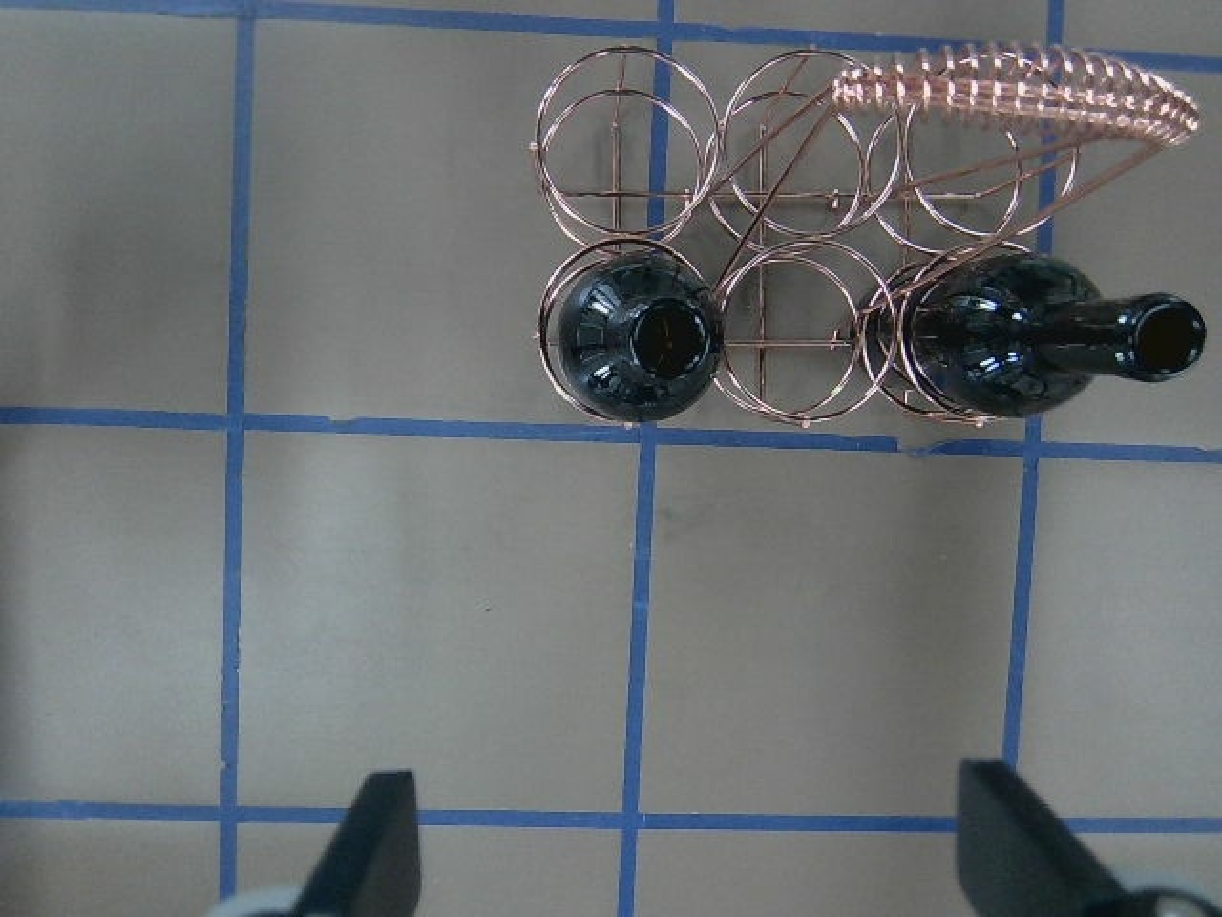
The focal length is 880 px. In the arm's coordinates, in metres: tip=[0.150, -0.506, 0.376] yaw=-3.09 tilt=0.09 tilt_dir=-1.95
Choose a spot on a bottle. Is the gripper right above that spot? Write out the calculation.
Bottle: pixel (1012, 333)
Going straight down, the gripper lands at: (613, 550)
Offset right in the image ≈ 0.157 m
Offset up in the image ≈ 0.106 m
Image right, in the arm's axes = (cos(yaw), sin(yaw)) = (cos(-3.09), sin(-3.09)) = (-0.999, -0.052)
Image up, in the arm's axes = (-sin(yaw), cos(yaw)) = (0.052, -0.999)
Move = offset right × image right + offset up × image up = 0.157 × (-0.999, -0.052) + 0.106 × (0.052, -0.999) = (-0.151, -0.114) m
Target = tip + move = (0.150, -0.506) + (-0.151, -0.114) = (-0.001, -0.620) m
Length of the move = √((-0.151)² + (-0.114)²) = 0.189 m
Lined up (within 0.02 m)? 0.189 ≥ 0.02, so no
